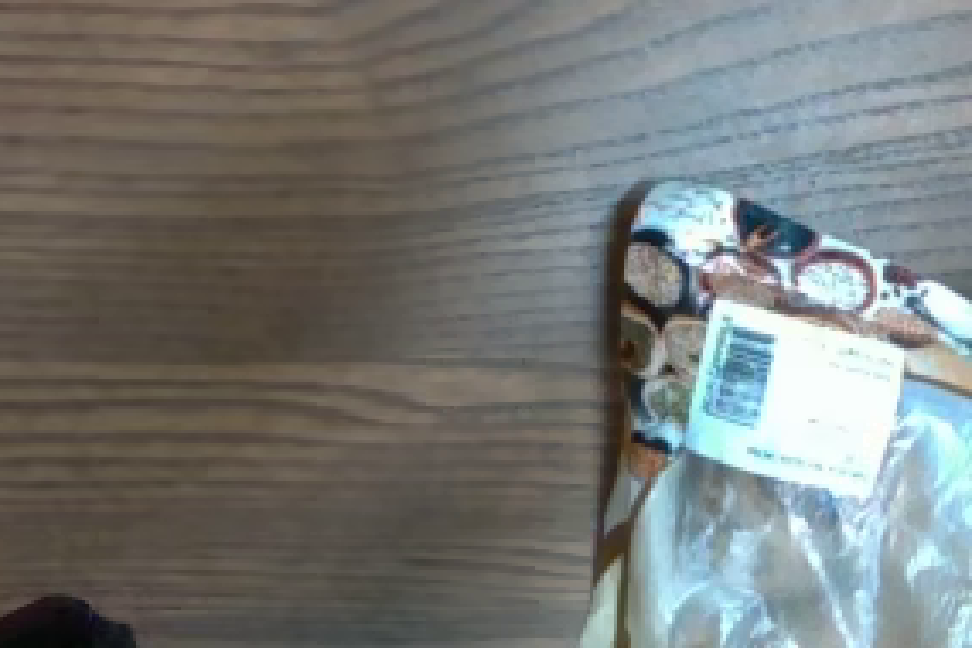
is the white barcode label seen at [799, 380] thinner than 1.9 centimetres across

Nope.

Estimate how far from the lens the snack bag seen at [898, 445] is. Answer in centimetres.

27.1 centimetres.

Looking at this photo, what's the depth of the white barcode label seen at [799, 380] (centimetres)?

27.1 centimetres.

